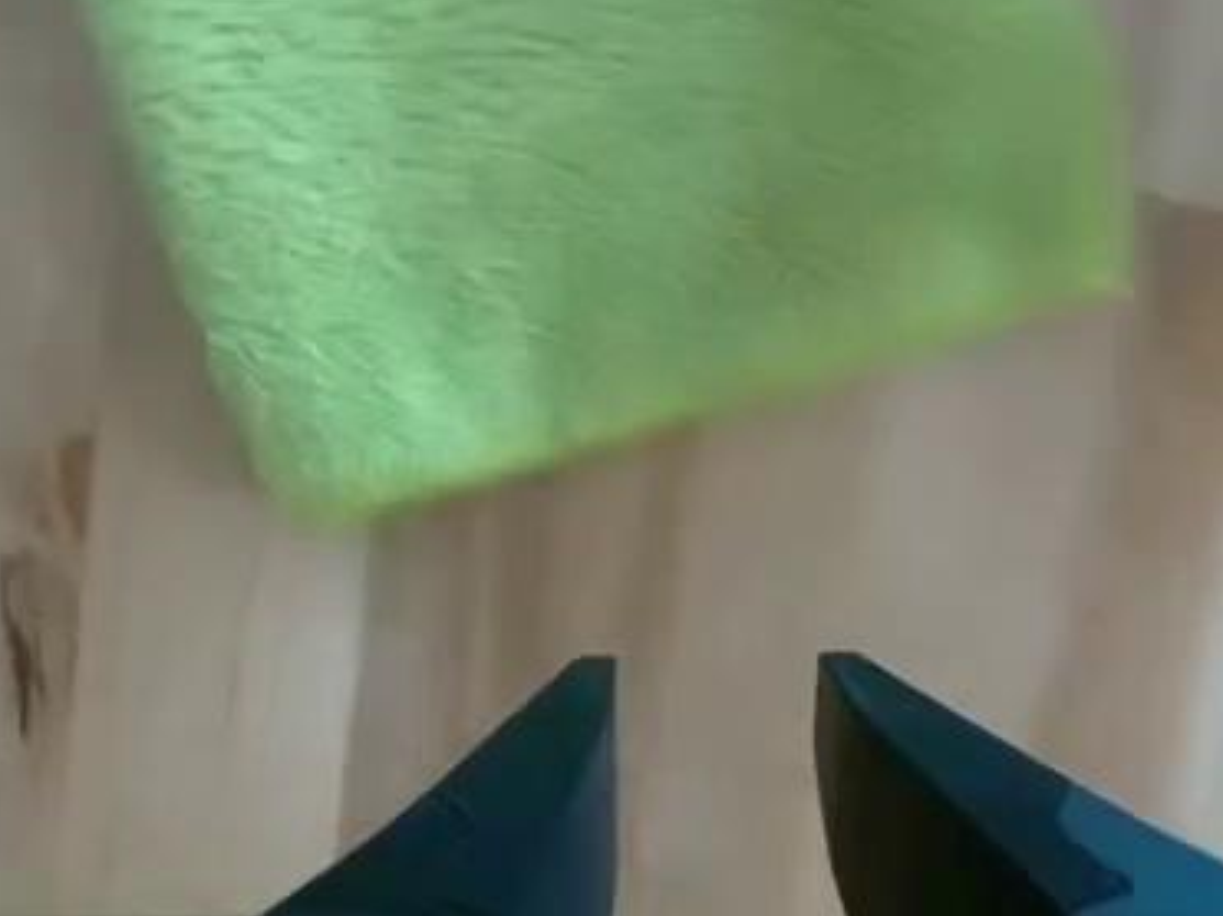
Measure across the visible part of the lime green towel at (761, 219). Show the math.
True size ≈ 16.9 cm
Edges: (159, 219), (1125, 219)
Size in the image = 1125 - 159 = 966 px
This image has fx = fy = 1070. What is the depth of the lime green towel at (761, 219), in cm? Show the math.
Depth = focal length × true size / size in the image = 1070 × 16.9 / 966 = 18.7 cm
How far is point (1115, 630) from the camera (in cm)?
21.1
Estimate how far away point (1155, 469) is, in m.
0.207
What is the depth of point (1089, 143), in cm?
19.4
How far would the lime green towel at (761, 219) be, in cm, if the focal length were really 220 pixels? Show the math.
Depth = focal length × true size / size in the image = 220 × 16.9 / 966 = 3.8 cm
